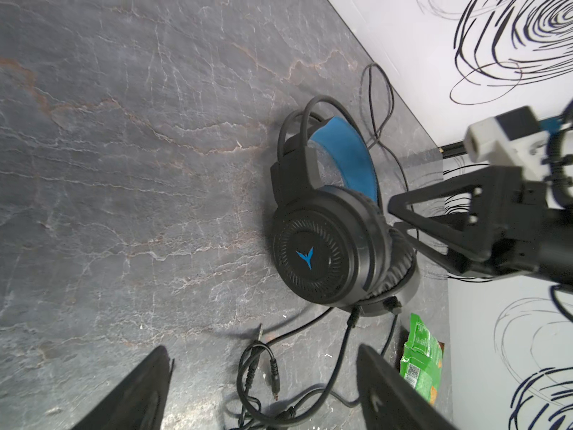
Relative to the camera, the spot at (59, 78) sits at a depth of 5.2 in.
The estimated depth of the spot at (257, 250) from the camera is 9.0 in.
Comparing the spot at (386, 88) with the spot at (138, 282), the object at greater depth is the spot at (386, 88).
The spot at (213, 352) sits 7.3 in from the camera.
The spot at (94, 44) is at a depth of 5.8 in.
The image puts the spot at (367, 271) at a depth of 7.4 in.
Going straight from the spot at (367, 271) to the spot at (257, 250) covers 3.9 in.
